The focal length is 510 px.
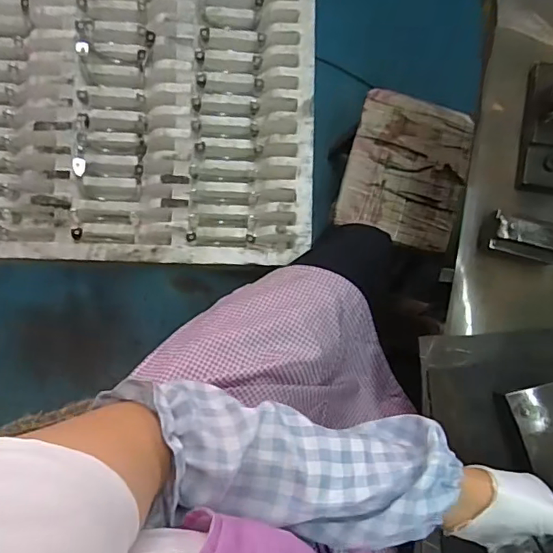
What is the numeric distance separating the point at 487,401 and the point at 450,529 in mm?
172

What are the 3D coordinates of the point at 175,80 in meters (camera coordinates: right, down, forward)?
(-0.150, -0.290, 0.785)

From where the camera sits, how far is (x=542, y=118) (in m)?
0.501

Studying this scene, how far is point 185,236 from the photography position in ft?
2.453

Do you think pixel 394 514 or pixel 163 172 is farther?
pixel 163 172

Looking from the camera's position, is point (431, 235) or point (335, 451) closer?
point (335, 451)

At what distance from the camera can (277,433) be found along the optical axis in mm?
355

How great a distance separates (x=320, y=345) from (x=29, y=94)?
1.857 ft

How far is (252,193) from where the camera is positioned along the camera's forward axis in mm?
778

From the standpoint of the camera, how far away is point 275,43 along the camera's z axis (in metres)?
0.794

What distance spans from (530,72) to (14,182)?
0.689m

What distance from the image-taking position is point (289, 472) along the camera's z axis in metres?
0.346

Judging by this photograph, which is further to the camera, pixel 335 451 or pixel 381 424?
pixel 381 424

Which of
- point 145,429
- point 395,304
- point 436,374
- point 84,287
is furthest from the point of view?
point 84,287

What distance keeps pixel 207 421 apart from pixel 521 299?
37.3cm

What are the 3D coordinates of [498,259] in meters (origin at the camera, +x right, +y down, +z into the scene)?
(0.235, -0.017, 0.530)

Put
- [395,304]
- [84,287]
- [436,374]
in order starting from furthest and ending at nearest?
[84,287]
[395,304]
[436,374]

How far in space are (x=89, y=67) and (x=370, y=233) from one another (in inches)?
19.63

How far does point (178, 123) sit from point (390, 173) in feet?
1.346

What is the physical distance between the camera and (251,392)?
541 millimetres

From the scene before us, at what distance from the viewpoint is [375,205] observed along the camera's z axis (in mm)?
951

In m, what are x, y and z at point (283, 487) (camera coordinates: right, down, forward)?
(0.005, 0.149, 0.347)

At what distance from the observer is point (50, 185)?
29.51 inches
